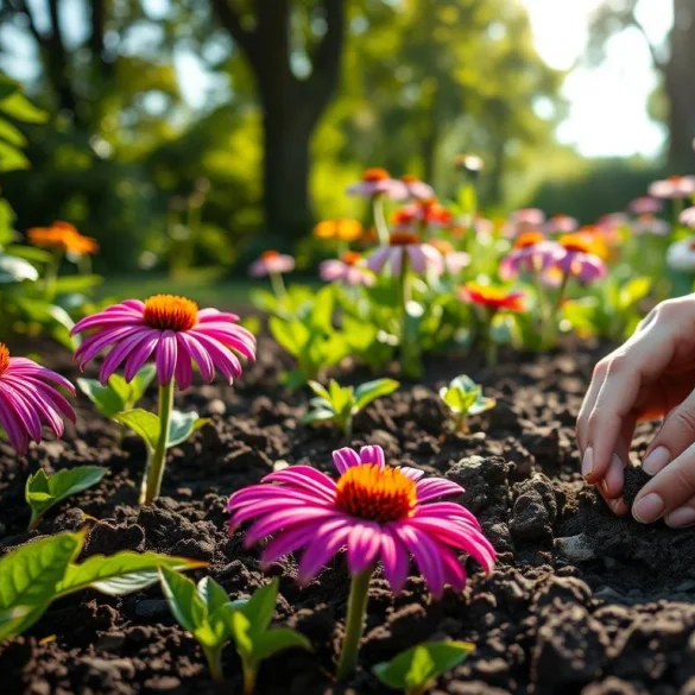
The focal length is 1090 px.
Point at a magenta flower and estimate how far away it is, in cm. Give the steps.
Pixel: (164, 341)
Edges: (71, 332), (252, 346)
Size in the image = sqrt((252 - 71)**2 + (346 - 332)**2) = 182 px
Real size ~ 9.0 cm
Depth = focal length * real size / size in the image = 1090 * 9.0 / 182 = 53.9 cm
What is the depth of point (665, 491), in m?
0.489
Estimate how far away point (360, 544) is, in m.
0.398
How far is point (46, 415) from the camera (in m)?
0.496
